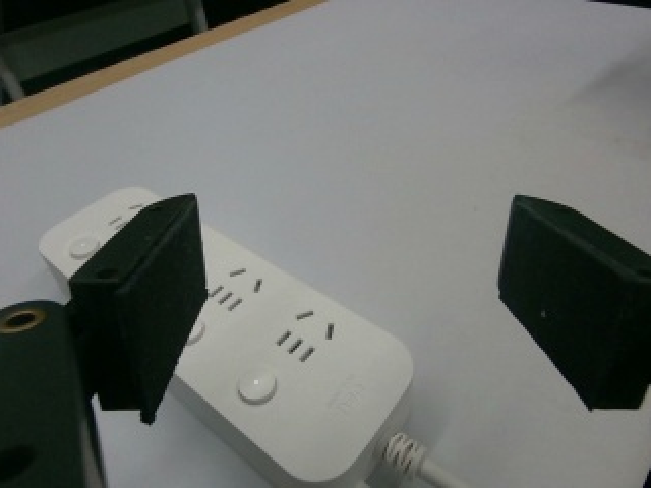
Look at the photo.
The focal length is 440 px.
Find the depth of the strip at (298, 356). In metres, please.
0.179
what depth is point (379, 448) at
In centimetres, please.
16.4
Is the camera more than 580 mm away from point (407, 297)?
nope
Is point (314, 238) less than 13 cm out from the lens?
nope
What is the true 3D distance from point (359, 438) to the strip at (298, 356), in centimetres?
4.0
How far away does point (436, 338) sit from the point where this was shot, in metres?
0.218
